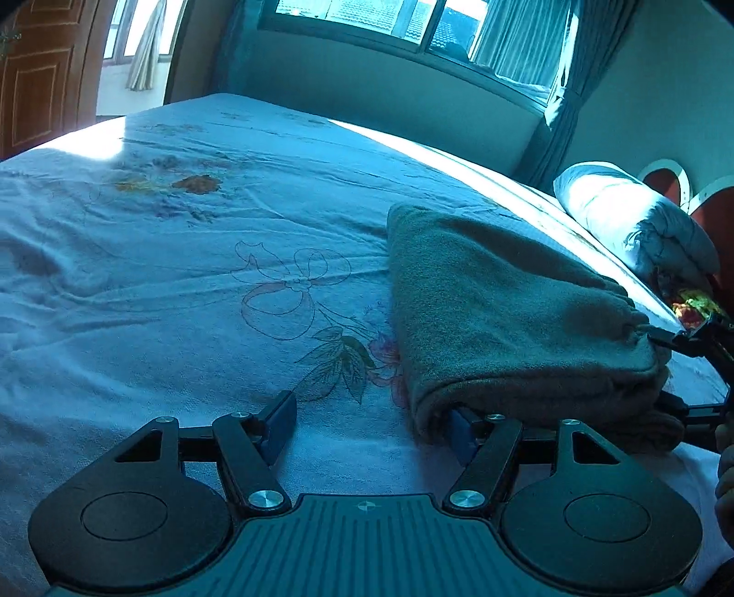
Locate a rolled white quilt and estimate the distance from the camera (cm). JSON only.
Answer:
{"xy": [633, 221], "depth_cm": 68.5}

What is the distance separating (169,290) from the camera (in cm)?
18.8

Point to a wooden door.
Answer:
[41,73]

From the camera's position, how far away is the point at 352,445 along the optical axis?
0.457 feet

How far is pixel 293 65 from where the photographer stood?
4.147ft

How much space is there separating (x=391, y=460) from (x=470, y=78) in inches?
72.03

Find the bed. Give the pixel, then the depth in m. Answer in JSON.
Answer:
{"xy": [183, 275], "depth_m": 0.204}

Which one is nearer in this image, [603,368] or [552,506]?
[552,506]

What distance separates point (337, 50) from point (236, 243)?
155.4cm

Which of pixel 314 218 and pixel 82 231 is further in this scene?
pixel 314 218

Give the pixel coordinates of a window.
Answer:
[413,22]

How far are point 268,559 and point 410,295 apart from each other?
6.33 inches

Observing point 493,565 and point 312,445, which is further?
point 312,445

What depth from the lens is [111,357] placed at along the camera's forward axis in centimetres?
13.5

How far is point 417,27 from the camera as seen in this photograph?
4.166 ft

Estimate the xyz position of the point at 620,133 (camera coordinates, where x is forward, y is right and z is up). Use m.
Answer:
(1.301, 1.397, 1.024)

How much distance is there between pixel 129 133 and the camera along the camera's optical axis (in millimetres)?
418

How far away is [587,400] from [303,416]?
14.8 centimetres

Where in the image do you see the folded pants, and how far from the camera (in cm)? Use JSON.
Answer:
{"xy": [504, 321], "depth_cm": 17.6}

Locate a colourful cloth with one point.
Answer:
[692, 302]

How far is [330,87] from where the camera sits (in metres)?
1.344

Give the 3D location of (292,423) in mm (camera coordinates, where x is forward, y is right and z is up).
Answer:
(135, -31, -43)

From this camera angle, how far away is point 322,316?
20.4 cm
